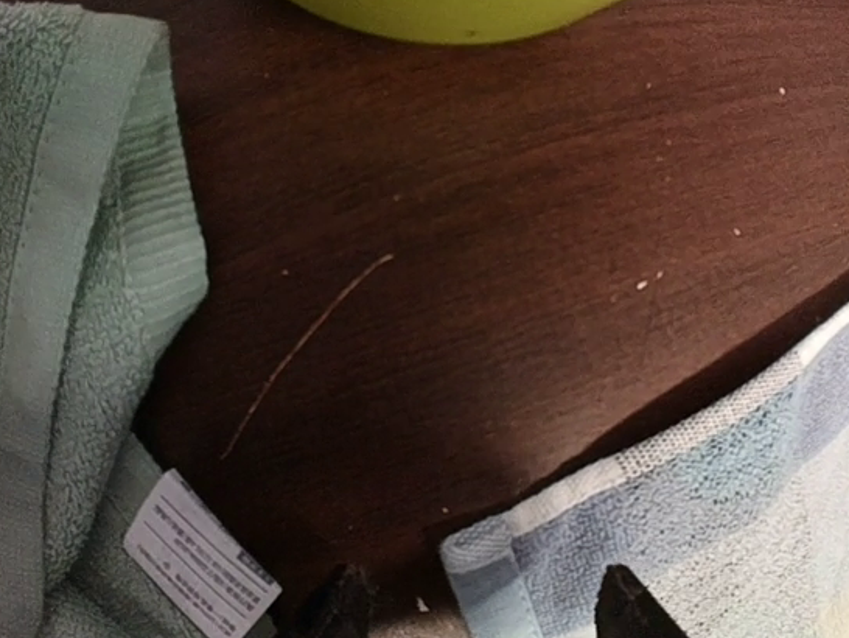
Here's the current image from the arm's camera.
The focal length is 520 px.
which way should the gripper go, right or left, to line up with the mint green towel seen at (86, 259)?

Left

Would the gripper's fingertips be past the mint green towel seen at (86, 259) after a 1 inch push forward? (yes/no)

Yes

